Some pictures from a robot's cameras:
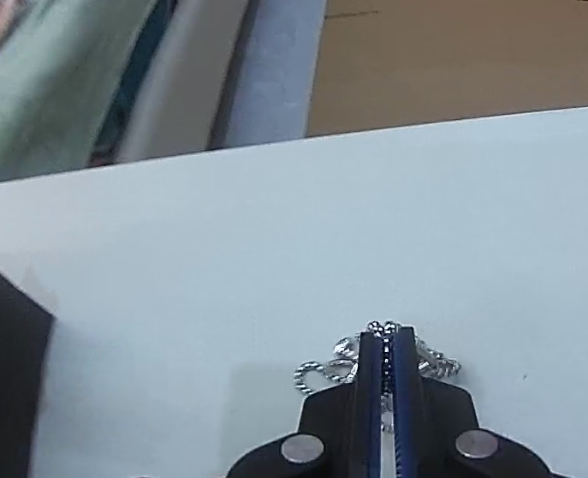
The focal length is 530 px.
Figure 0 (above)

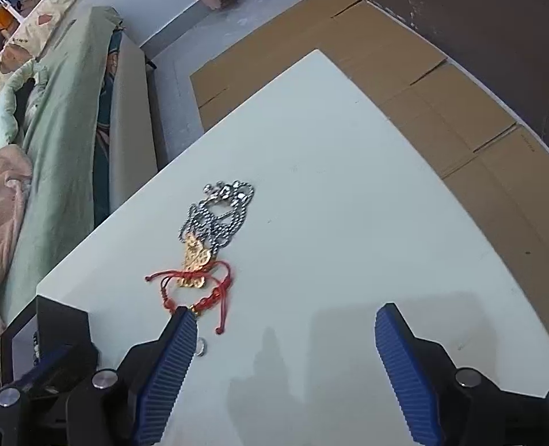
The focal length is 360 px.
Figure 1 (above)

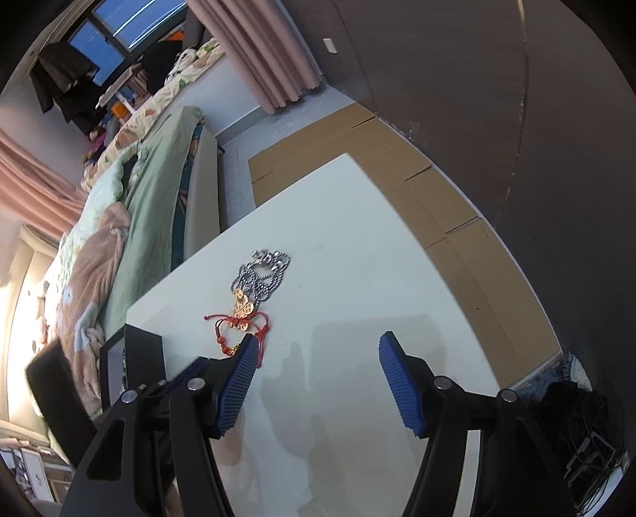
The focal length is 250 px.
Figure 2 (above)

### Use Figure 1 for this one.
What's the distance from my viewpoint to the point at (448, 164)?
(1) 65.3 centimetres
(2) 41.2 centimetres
(1) 65.3 centimetres

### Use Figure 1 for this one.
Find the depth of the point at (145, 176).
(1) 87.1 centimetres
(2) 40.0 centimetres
(1) 87.1 centimetres

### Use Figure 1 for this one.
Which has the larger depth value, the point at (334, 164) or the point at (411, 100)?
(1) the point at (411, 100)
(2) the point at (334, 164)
(1) the point at (411, 100)

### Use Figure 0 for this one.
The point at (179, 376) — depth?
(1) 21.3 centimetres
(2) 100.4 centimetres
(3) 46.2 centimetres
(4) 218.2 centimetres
(1) 21.3 centimetres

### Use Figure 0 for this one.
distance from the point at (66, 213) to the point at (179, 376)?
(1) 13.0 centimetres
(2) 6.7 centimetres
(1) 13.0 centimetres

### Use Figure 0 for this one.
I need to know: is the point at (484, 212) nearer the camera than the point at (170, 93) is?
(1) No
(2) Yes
(2) Yes

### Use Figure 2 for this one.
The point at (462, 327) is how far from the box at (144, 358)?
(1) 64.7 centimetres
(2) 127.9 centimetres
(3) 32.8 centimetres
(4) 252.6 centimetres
(3) 32.8 centimetres

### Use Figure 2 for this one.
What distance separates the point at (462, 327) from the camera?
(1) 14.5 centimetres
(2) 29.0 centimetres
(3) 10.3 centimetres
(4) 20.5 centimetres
(1) 14.5 centimetres

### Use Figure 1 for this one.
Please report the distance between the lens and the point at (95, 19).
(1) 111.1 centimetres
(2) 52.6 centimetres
(1) 111.1 centimetres

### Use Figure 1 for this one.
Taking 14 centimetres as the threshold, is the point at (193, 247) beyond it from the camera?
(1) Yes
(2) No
(1) Yes

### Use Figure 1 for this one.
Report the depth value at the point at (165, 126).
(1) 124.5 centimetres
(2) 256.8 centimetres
(1) 124.5 centimetres

